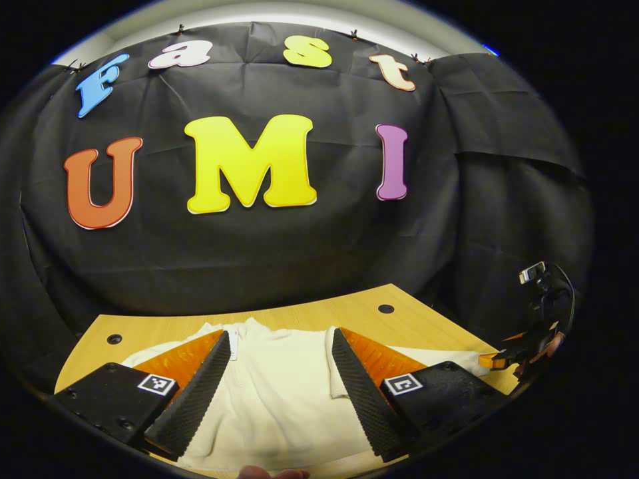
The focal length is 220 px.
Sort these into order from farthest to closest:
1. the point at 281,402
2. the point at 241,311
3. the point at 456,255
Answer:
1. the point at 456,255
2. the point at 241,311
3. the point at 281,402

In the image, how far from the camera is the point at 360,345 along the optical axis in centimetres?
11.5

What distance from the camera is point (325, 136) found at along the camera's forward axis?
0.539 m

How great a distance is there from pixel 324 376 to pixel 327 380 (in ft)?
0.046

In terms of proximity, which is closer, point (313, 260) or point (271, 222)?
point (271, 222)

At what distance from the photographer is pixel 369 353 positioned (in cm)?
10.5

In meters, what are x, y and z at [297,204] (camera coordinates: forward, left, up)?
(0.554, 0.056, 0.105)

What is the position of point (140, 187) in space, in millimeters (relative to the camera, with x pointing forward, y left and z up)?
(387, 450, 160)

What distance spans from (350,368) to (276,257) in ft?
1.643

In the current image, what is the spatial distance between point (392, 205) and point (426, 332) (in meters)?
0.462

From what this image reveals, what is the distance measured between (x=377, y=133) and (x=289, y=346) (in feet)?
2.334

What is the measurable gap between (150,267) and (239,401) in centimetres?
45.6

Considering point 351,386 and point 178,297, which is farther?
point 178,297

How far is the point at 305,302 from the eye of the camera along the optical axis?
0.665 meters

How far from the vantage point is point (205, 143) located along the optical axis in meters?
0.427

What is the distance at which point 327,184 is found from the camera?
574mm

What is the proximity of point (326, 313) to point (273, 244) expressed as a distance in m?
0.274

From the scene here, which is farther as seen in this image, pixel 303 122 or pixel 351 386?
pixel 303 122

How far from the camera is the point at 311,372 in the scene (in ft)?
1.077

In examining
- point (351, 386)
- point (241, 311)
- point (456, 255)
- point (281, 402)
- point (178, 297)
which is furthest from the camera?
point (456, 255)

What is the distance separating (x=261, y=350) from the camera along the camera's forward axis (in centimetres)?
39.5

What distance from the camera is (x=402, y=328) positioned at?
0.508m

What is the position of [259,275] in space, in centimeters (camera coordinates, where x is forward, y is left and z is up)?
(57.6, 16.7, -11.7)
